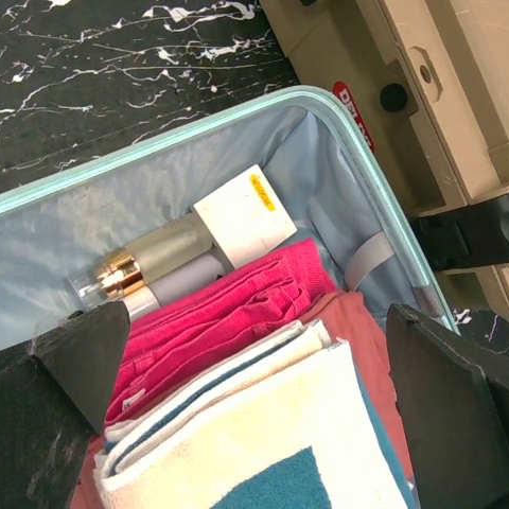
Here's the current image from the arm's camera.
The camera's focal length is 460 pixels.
Question: How far do the arm's fingertips sit from the pink garment at (340,310)?
Answer: 225 mm

